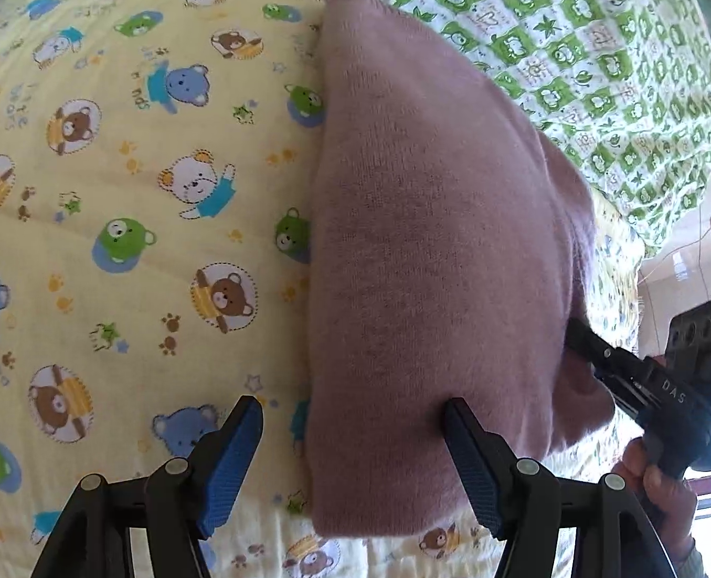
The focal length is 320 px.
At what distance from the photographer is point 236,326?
11.3 centimetres

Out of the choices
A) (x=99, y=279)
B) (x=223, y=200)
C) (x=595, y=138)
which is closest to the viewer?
(x=99, y=279)

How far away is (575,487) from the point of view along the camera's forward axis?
0.058 meters

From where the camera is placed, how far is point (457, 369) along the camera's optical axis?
0.118 meters

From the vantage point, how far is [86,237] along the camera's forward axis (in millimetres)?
85

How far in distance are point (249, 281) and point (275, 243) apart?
0.020 m

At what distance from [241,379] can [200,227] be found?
0.060m

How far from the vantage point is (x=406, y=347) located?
11.3 cm

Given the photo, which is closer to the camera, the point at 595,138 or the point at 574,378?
the point at 574,378

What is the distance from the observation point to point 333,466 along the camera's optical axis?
0.105 meters

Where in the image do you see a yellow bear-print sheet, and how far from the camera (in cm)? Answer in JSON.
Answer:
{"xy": [113, 201], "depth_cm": 9.3}

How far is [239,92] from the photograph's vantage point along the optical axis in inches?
5.09

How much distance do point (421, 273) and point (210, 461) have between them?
0.094 metres

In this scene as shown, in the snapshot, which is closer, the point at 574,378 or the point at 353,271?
the point at 353,271

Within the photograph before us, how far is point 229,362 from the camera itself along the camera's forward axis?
0.356 ft

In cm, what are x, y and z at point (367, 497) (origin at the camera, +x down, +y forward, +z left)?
(7.7, 10.2, -0.4)

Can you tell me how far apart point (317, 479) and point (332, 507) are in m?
0.013

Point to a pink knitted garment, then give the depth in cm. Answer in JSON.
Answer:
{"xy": [427, 259], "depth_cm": 12.1}

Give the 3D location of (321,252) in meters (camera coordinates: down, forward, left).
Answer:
(-0.014, 0.122, 0.013)
